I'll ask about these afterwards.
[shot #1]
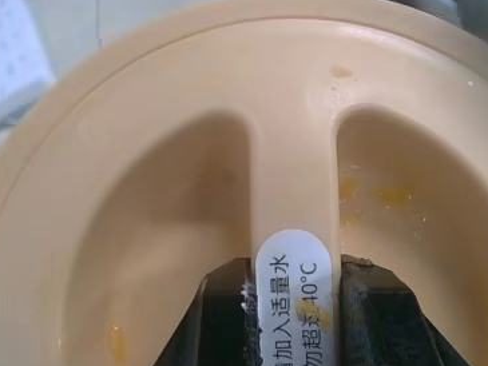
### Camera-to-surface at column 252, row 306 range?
About 7.8 cm.

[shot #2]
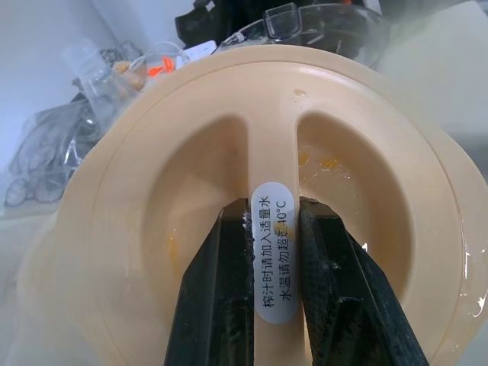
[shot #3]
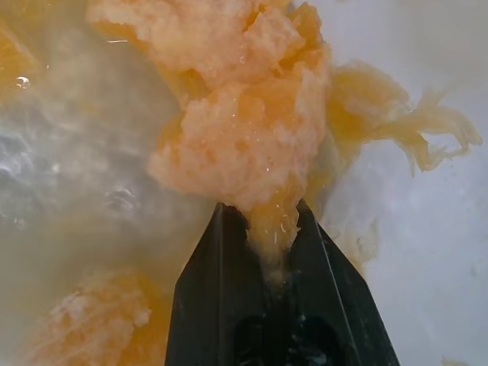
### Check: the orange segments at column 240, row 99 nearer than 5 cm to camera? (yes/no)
No

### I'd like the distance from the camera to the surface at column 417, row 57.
About 10.4 cm from the camera.

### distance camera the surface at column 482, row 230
Approximately 11.9 cm.

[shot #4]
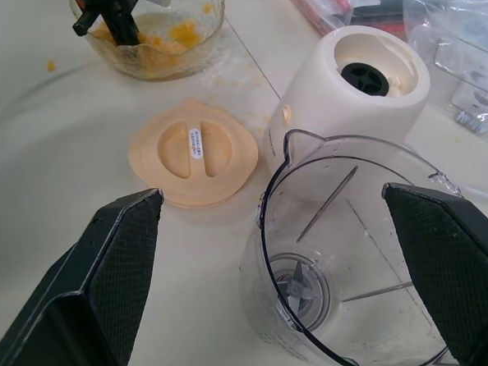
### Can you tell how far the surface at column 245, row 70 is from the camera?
Estimated at 44.5 cm.

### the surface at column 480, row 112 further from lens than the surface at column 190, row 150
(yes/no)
Yes

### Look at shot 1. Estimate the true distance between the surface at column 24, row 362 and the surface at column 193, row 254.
My estimate is 4.2 cm.

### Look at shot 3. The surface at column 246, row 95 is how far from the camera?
Maybe 6.9 cm.

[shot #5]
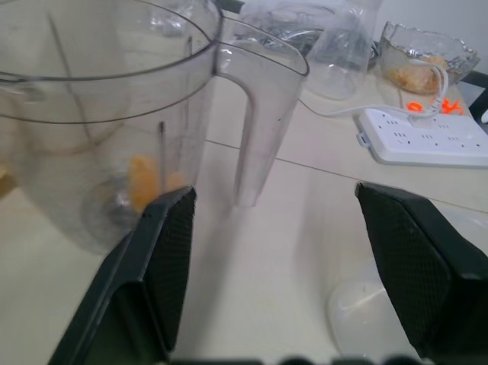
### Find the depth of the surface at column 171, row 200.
7.9 cm or so.

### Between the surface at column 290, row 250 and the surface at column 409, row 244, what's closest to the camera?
The nearer one is the surface at column 409, row 244.

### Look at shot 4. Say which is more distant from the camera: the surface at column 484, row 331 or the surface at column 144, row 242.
The farther one is the surface at column 144, row 242.

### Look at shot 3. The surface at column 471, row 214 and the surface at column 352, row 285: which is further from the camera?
It's the surface at column 471, row 214.

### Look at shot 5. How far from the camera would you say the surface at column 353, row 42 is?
44.7 cm.

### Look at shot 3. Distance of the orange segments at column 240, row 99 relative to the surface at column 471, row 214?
Somewhere around 8.8 cm.

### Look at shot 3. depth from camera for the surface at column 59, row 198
Roughly 10.1 cm.

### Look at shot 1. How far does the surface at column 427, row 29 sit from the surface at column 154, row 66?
They're about 6.1 cm apart.

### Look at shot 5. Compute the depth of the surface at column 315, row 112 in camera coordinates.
I'd estimate 42.9 cm.

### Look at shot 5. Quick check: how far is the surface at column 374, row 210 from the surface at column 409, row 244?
Roughly 2.0 cm in a straight line.

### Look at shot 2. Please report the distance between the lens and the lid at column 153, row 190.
Maybe 10.2 cm.

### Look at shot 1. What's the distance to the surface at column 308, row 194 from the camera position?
Roughly 9.7 cm from the viewpoint.

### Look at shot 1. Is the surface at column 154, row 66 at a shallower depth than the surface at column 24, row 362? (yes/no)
No

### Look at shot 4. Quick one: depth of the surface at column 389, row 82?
About 29.1 cm from the camera.

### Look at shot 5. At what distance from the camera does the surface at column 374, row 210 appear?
Roughly 8.8 cm.

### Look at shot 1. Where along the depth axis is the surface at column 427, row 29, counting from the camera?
Maybe 12.0 cm.

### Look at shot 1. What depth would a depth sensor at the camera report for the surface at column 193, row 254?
Somewhere near 11.9 cm.

